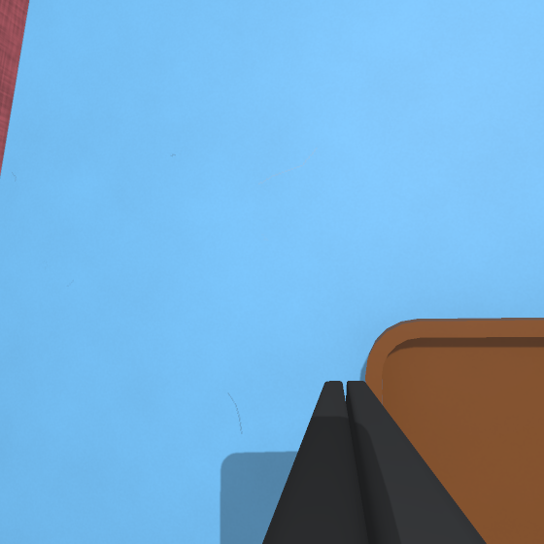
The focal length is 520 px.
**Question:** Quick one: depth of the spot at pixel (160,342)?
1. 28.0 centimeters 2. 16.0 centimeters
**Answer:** 2

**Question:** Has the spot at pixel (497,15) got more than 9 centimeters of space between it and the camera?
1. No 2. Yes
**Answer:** 2

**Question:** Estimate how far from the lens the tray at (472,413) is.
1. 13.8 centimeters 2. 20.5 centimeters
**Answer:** 1

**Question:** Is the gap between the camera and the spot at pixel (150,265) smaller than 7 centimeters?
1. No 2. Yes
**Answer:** 1

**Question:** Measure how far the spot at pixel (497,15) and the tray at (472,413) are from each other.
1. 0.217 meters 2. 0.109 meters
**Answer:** 2

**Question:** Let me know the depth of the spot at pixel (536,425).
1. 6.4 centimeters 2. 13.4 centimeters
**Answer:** 2

